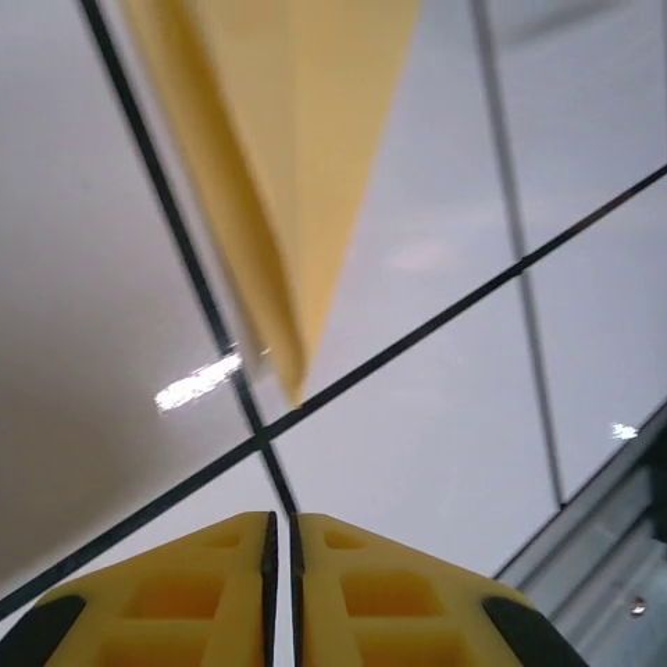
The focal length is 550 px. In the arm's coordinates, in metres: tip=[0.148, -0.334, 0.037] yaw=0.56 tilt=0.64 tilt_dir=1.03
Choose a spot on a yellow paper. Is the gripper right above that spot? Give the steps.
Yellow paper: at (277, 89)
Spot straight below the gripper: (201, 469)
Error right in the image ≈ 0.020 m
Error up in the image ≈ 0.081 m
Image right, in the arm's axes = (cos(yaw), sin(yaw)) = (cos(0.56), sin(0.56)) = (0.847, 0.531)
Image up, in the arm's axes = (-sin(yaw), cos(yaw)) = (-0.531, 0.847)
Move = error right × image right + error up × image up = 0.020 × (0.847, 0.531) + 0.081 × (-0.531, 0.847) = (-0.026, 0.079) m
New position = tip + move = (0.148, -0.334) + (-0.026, 0.079) = (0.122, -0.255) m
Length of the move = √((-0.026)² + 0.079²) = 0.083 m
Lined up (within 0.02 m)? 0.083 ≥ 0.02, so no
